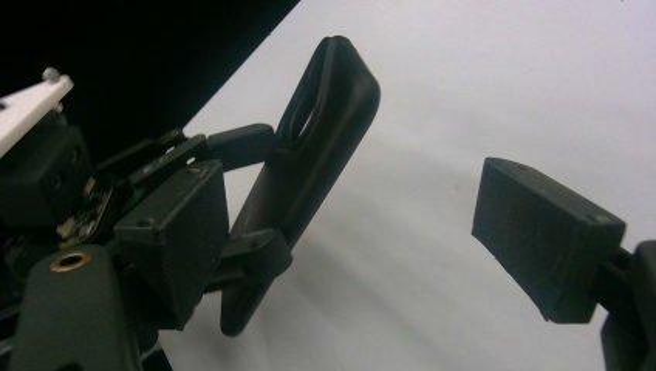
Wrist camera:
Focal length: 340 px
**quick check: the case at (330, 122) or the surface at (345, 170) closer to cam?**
Between the case at (330, 122) and the surface at (345, 170), the one closer to the camera is the case at (330, 122).

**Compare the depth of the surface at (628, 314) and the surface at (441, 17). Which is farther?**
Between the surface at (628, 314) and the surface at (441, 17), the more distant from the lens is the surface at (441, 17).

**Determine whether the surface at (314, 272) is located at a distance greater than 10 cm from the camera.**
Yes.

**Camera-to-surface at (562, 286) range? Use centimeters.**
The surface at (562, 286) lies at roughly 7.2 cm from the camera.

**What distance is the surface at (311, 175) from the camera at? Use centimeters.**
The depth of the surface at (311, 175) is 14.1 cm.

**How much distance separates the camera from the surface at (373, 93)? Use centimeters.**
In this image, the depth of the surface at (373, 93) is roughly 12.7 cm.

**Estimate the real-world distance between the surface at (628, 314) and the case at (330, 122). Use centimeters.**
The distance separating the surface at (628, 314) and the case at (330, 122) is roughly 10.7 cm.

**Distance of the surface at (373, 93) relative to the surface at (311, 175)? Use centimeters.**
The surface at (311, 175) and the surface at (373, 93) are 4.1 cm apart.

